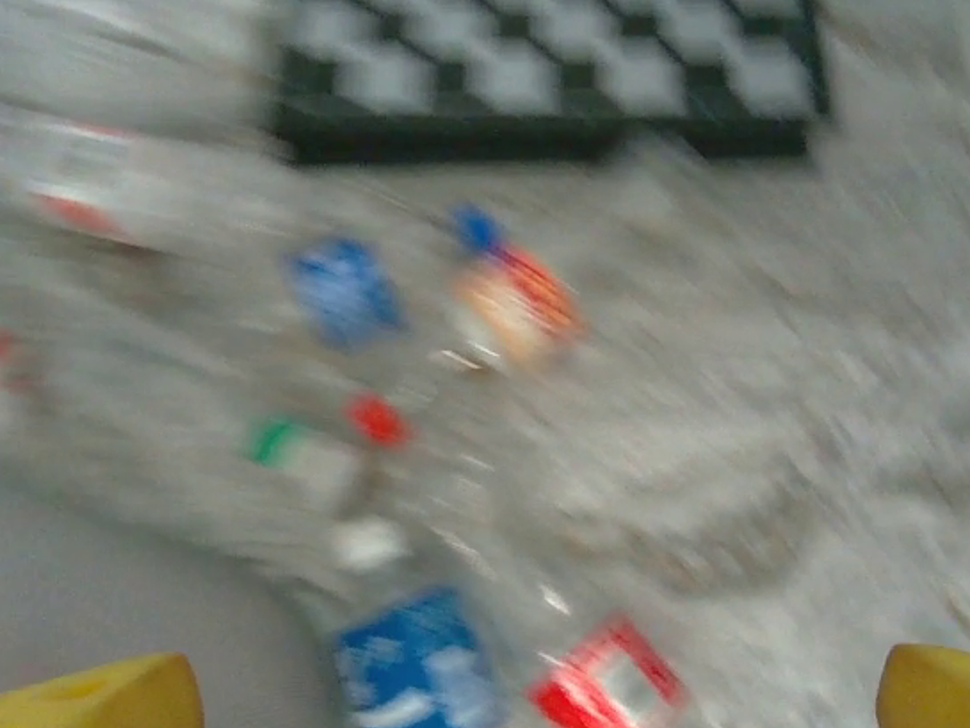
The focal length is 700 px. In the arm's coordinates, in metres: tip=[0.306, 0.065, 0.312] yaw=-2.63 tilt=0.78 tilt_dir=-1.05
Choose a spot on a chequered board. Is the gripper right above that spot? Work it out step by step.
Chequered board: pixel (394, 77)
Where the gripper would land: (547, 670)
Offset right in the image ≈ -0.085 m
Offset up in the image ≈ 0.346 m
Image right, in the arm's axes = (cos(yaw), sin(yaw)) = (cos(-2.63), sin(-2.63)) = (-0.872, -0.490)
Image up, in the arm's axes = (-sin(yaw), cos(yaw)) = (0.490, -0.872)
Move = offset right × image right + offset up × image up = -0.085 × (-0.872, -0.490) + 0.346 × (0.490, -0.872) = (0.244, -0.260) m
Goal = tip + move = (0.306, 0.065) + (0.244, -0.260) = (0.550, -0.195) m
Distance to move = √(0.244² + (-0.260)²) = 0.357 m
Lined up (within 0.02 m)? 0.357 ≥ 0.02, so no
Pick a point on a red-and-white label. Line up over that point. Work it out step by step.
Red-and-white label: pixel (611, 696)
Where the gripper would land: (547, 670)
Offset right in the image ≈ 0.028 m
Offset up in the image ≈ -0.011 m
Image right, in the arm's axes = (cos(yaw), sin(yaw)) = (cos(-2.63), sin(-2.63)) = (-0.872, -0.490)
Image up, in the arm's axes = (-sin(yaw), cos(yaw)) = (0.490, -0.872)
Move = offset right × image right + offset up × image up = 0.028 × (-0.872, -0.490) + (-0.011) × (0.490, -0.872) = (-0.030, -0.004) m
Goal = tip + move = (0.306, 0.065) + (-0.030, -0.004) = (0.276, 0.061) m
Distance to move = √((-0.030)² + (-0.004)²) = 0.030 m
Lined up already (within 0.02 m)? 0.030 ≥ 0.02, so no
